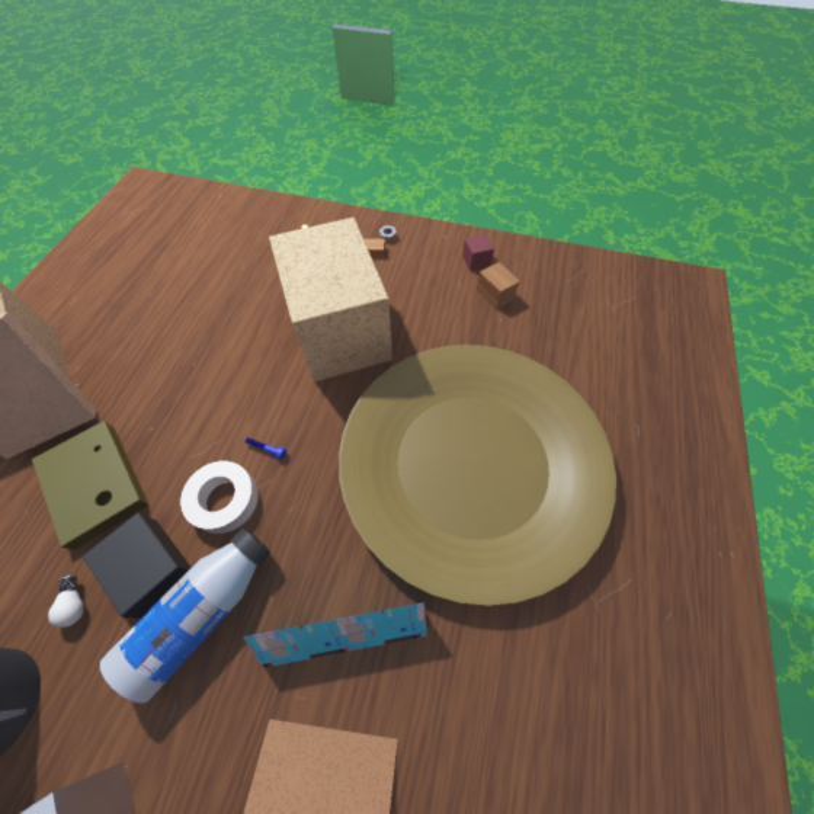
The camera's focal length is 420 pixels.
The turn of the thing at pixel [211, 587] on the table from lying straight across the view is 51°.
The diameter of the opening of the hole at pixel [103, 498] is 0.014 metres.
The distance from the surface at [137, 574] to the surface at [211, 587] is 0.066 metres.
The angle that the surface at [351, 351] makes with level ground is 90°.
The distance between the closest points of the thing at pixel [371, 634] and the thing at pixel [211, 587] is 0.028 metres.
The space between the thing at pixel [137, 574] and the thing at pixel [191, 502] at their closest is 0.022 metres.
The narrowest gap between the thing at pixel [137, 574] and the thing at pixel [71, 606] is 0.018 metres.
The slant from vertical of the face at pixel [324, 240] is 90°.
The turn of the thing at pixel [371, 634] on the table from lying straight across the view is 10°.
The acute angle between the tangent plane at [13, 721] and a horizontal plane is 86°.
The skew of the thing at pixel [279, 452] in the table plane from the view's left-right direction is 22°.
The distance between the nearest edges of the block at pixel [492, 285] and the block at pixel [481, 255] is 0.023 metres.
